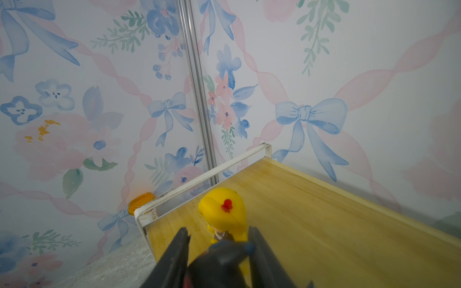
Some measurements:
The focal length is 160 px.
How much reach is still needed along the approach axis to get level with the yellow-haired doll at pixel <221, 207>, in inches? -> About 0.9 in
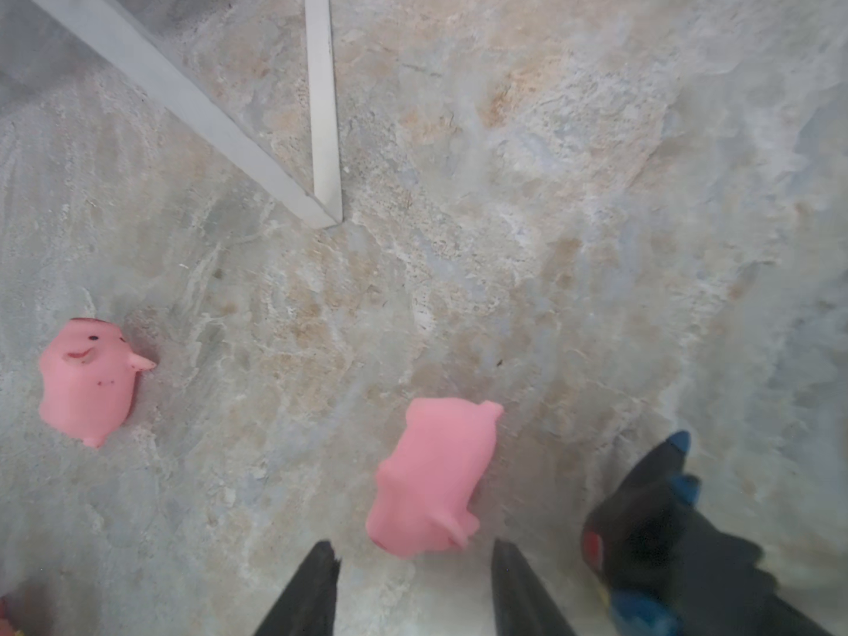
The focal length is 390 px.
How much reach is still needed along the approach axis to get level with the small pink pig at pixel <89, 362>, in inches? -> About 2.9 in
